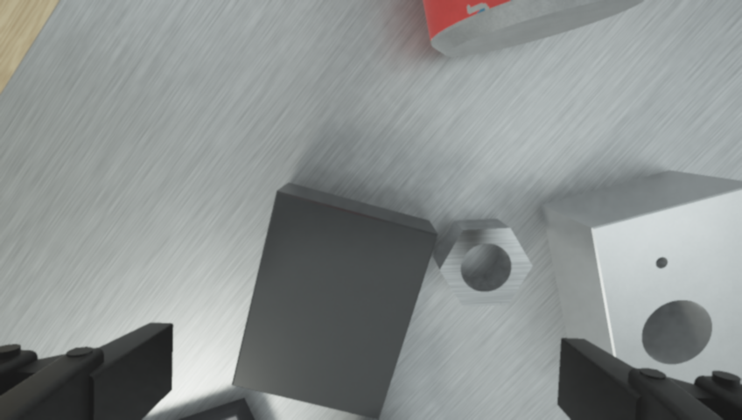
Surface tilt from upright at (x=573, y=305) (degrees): 0 degrees
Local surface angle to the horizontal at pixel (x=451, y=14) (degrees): 63 degrees
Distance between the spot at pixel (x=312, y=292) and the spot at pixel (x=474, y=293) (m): 0.065 meters
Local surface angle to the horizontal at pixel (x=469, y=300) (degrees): 0 degrees
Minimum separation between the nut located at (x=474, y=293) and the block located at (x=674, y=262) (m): 0.014 meters
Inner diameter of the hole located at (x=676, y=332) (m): 0.025 meters
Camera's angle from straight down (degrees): 12 degrees
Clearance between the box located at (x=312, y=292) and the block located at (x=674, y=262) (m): 0.048 meters
